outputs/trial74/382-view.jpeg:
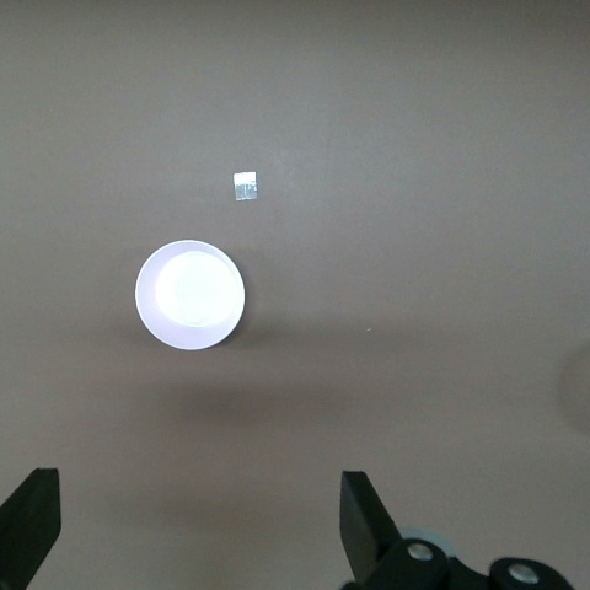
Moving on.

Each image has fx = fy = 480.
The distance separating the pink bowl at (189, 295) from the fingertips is 40.2 centimeters.
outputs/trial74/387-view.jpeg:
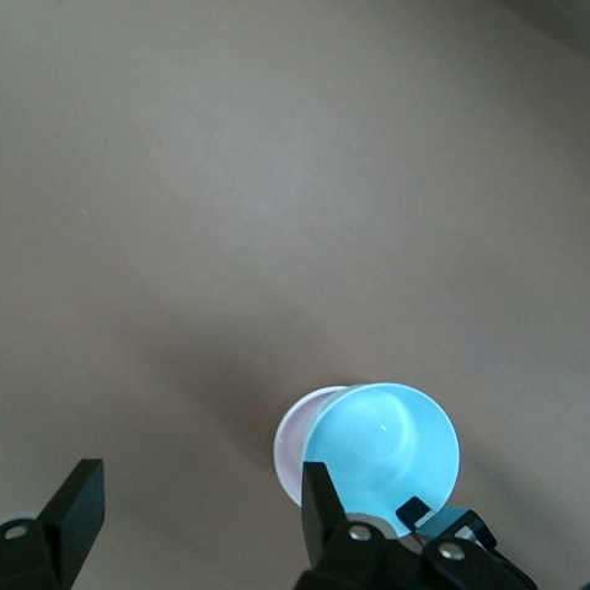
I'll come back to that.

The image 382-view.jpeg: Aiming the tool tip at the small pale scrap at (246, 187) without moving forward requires 2.5 centimeters right and 15.6 centimeters up.
